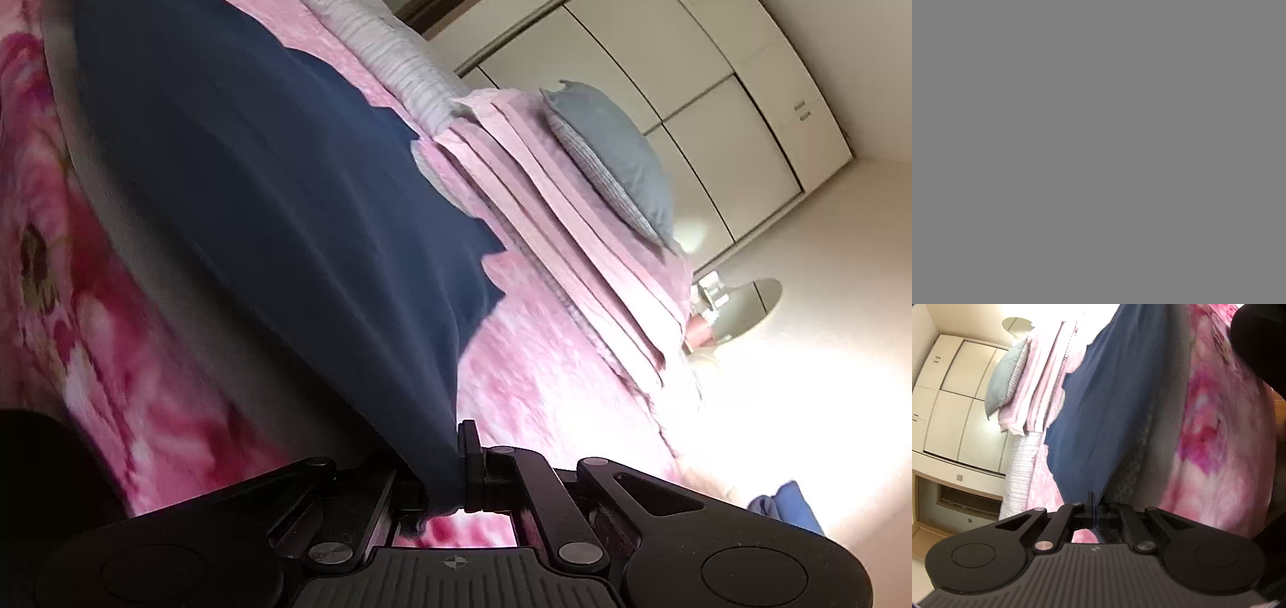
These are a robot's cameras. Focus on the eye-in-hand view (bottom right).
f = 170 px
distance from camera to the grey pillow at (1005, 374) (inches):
28.5
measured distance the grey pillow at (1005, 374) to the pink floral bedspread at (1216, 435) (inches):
36.3
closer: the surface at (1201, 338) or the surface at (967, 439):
surface at (1201, 338)
